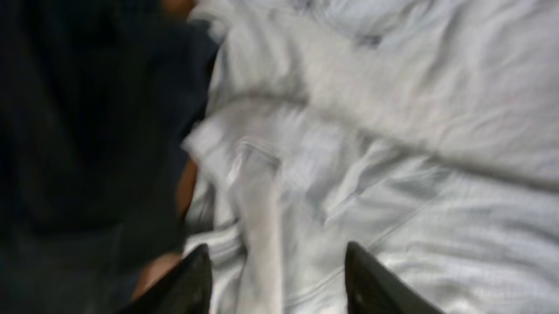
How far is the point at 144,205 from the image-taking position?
0.171 m

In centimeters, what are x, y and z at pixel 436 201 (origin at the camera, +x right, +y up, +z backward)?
(11.8, -3.3, -21.3)

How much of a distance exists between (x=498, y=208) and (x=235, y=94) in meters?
0.218

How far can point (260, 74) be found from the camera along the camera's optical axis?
0.218 meters

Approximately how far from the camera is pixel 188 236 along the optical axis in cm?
21.3

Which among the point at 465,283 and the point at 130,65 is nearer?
the point at 130,65

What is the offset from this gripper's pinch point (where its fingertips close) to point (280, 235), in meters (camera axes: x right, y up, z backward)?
(0.001, -0.025, -0.118)

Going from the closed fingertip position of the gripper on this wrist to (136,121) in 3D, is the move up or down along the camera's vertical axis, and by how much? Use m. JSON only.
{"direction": "up", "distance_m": 0.055}

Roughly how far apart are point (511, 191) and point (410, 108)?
0.099 meters

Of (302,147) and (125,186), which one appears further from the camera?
(302,147)

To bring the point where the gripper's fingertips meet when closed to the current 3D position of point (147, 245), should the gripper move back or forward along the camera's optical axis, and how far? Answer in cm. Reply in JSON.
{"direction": "forward", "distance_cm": 7.5}

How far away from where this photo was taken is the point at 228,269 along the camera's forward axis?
21.3 centimetres

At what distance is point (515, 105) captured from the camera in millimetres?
215

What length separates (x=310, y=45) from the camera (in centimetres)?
21.8

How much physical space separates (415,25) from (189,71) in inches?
6.85

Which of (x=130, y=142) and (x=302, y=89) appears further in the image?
(x=302, y=89)

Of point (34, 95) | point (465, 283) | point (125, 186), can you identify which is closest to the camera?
point (34, 95)

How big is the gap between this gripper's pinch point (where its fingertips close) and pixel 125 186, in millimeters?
114

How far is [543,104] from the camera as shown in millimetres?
215

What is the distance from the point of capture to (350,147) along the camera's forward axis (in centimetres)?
21.5

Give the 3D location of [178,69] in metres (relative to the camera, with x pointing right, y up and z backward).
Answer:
(-0.068, 0.059, -0.190)

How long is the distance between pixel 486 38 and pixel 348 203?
0.166 metres

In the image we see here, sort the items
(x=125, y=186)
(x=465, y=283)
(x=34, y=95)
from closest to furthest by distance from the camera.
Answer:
(x=34, y=95) → (x=125, y=186) → (x=465, y=283)

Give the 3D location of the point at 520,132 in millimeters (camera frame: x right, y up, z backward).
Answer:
(183, 19, -214)

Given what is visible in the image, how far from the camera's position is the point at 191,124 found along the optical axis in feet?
0.657

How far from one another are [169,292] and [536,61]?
0.947ft

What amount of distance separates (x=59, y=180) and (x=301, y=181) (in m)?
0.147
